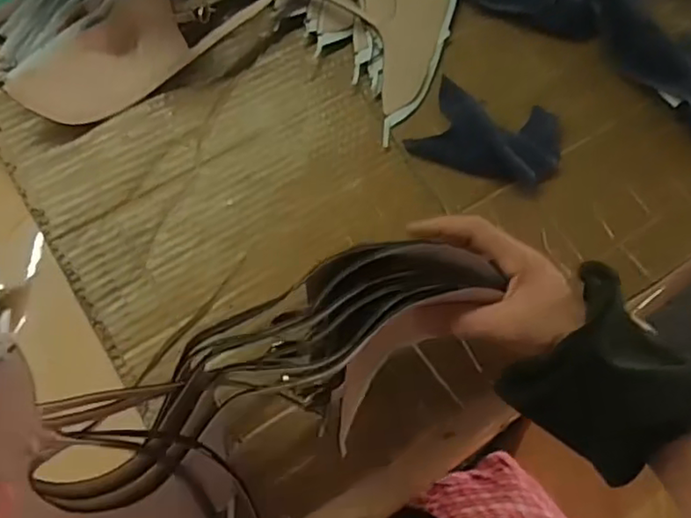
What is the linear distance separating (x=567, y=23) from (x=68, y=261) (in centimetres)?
49.3

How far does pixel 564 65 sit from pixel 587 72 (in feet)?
0.072

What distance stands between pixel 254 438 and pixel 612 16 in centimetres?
50.4

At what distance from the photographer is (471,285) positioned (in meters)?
0.412

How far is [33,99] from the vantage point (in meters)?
0.512

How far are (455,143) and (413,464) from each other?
0.269m

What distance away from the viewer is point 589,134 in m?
0.585

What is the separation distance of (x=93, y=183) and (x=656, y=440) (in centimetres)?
44.9

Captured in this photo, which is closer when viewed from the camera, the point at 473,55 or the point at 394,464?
the point at 394,464

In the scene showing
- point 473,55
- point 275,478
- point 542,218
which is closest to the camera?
point 275,478

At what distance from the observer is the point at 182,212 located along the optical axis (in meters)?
0.535

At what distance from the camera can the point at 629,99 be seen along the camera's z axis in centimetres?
59.5

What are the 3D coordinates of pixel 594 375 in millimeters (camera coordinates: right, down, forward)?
(141, 66, 365)

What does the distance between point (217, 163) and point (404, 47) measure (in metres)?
0.199

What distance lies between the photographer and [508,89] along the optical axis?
1.963 feet

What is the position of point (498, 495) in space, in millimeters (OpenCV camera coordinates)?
(130, 201, 548)

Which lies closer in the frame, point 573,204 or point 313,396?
point 313,396

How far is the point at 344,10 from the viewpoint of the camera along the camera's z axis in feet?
1.917

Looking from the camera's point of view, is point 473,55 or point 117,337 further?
point 473,55

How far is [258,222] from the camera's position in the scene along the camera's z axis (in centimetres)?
53.7

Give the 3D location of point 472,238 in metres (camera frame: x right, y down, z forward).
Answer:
(0.083, -0.014, 0.422)

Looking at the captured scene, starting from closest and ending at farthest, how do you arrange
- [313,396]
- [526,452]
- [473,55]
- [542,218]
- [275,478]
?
1. [313,396]
2. [275,478]
3. [542,218]
4. [473,55]
5. [526,452]

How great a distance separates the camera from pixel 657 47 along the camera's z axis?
0.602 meters
